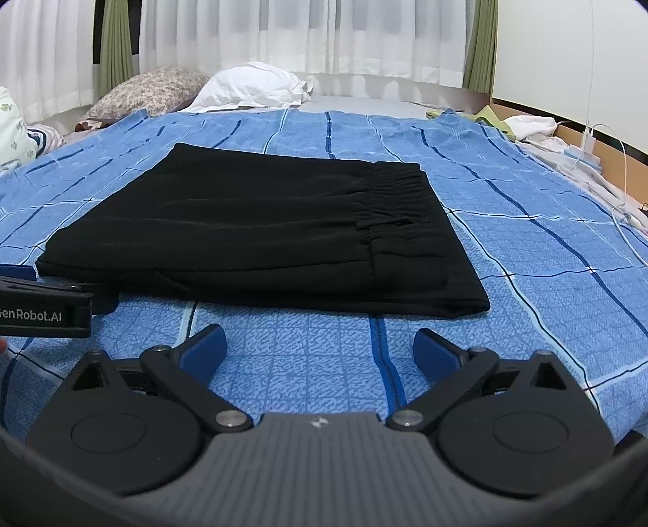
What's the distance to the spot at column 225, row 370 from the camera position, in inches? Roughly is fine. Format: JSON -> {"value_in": 5}
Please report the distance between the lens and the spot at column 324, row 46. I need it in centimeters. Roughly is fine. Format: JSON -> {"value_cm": 141}
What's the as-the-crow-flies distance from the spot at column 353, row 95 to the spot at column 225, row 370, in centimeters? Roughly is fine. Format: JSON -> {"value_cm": 184}
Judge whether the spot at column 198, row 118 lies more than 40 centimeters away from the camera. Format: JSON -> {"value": true}
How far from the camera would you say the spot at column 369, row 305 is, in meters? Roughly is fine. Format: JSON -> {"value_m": 0.17}
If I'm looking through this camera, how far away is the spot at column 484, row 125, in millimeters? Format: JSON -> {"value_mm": 744}
